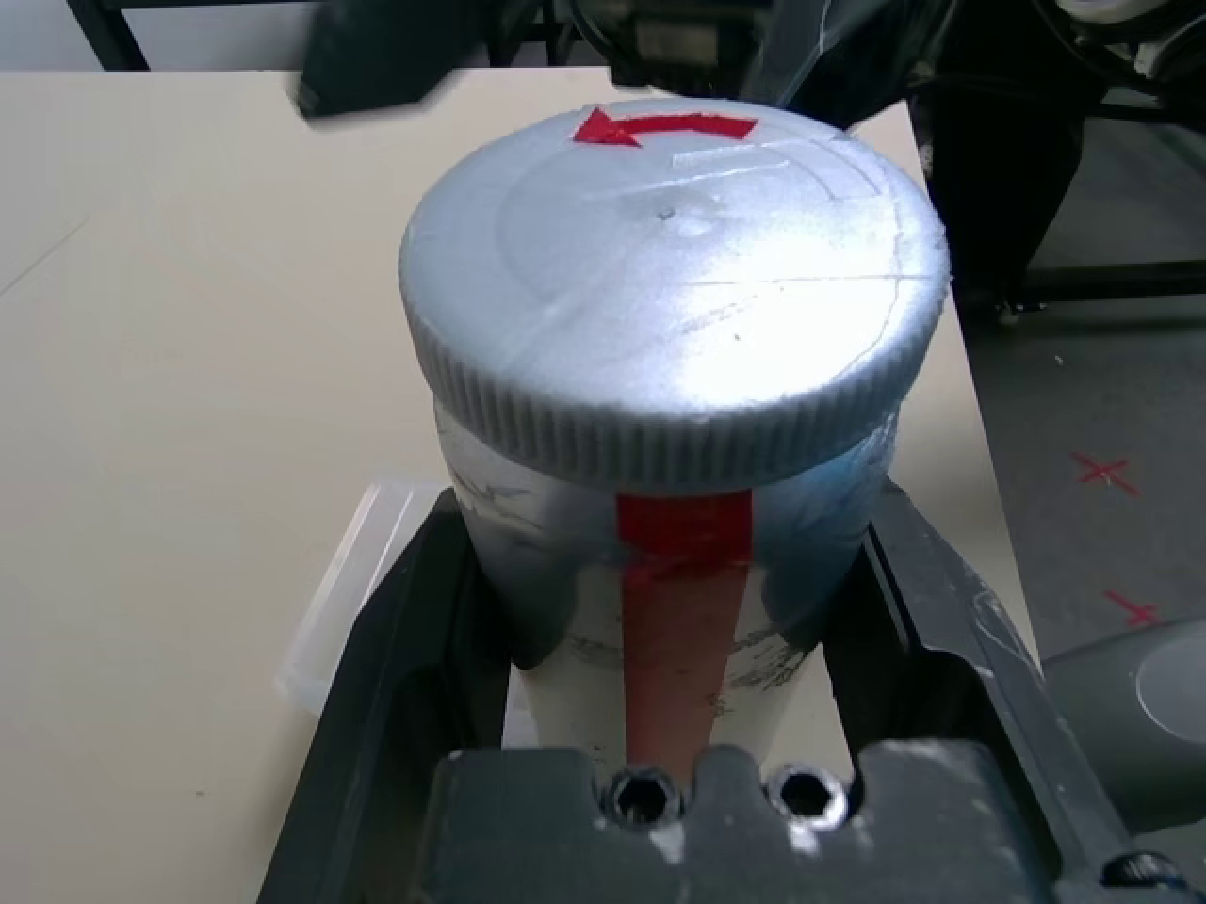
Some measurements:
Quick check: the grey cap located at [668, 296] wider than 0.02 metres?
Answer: yes
